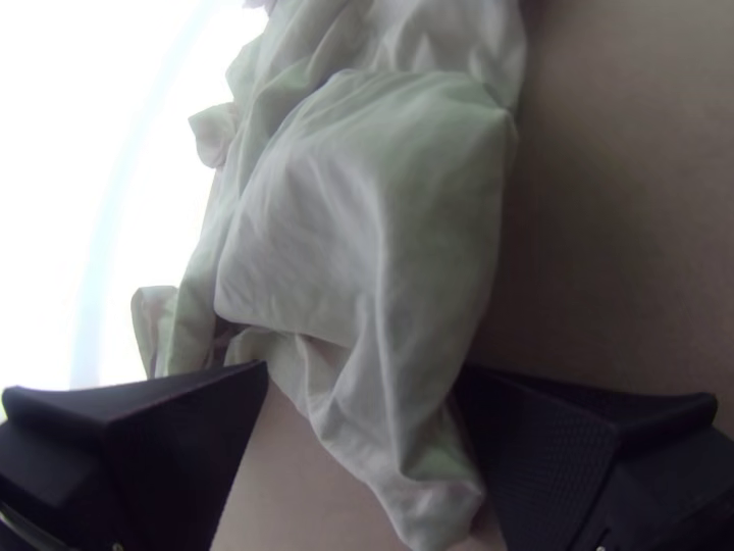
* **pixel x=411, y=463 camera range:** 8 cm.
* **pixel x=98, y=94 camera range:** 47 cm.
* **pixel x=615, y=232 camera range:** 9 cm.
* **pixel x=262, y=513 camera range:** 19 cm.
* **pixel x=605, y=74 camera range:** 9 cm.
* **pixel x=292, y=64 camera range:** 23 cm.
